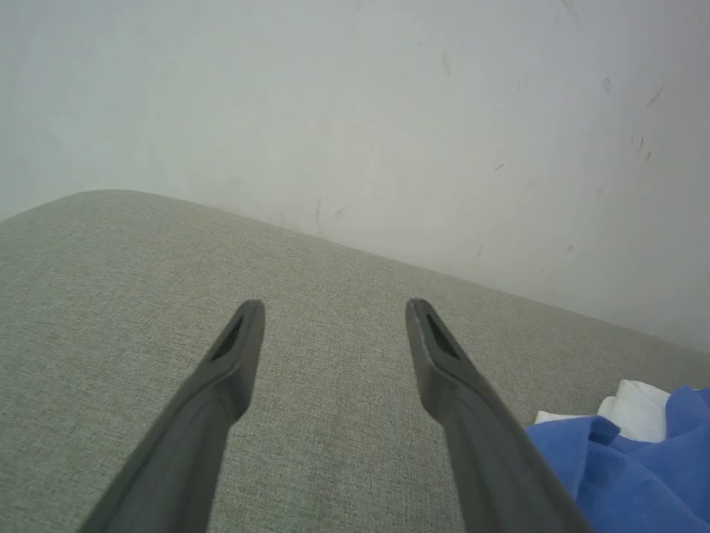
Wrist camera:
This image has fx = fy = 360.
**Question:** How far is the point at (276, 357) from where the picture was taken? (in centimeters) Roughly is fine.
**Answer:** 25 centimeters

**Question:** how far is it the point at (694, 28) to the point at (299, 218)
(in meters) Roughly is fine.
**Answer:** 0.56 meters

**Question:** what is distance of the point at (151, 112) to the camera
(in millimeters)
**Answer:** 536 millimeters

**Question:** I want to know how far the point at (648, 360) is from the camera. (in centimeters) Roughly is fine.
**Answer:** 38 centimeters

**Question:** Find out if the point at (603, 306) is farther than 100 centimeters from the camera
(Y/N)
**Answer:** N

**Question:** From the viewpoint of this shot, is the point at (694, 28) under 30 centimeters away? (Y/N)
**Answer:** N

